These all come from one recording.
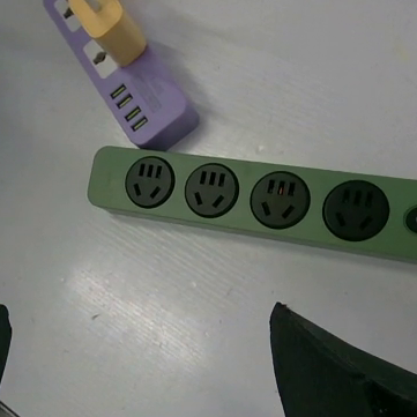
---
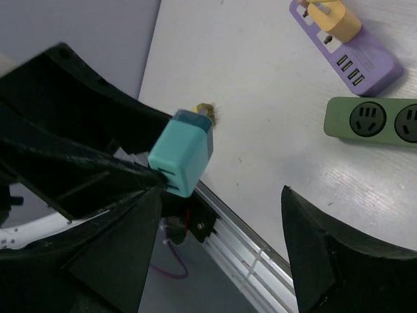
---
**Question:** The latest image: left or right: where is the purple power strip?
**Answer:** right

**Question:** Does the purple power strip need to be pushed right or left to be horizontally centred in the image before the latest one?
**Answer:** right

